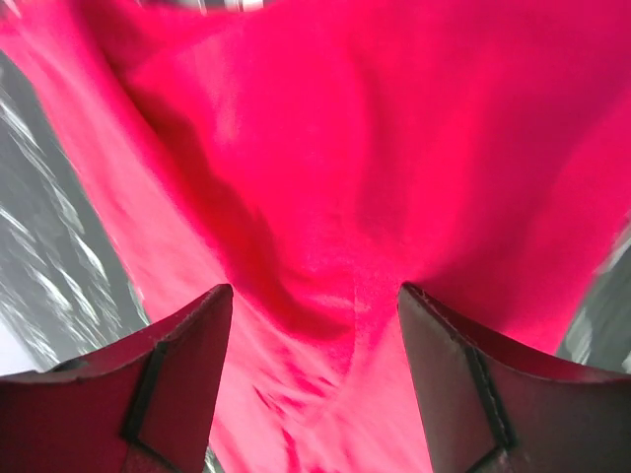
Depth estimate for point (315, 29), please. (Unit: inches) 4.3in
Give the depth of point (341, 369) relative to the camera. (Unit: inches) 6.8in
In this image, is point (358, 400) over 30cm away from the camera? No
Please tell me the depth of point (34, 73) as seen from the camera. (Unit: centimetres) 18.8cm
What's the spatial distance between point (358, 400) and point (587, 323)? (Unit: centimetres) 10.3cm
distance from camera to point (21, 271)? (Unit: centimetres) 38.7cm
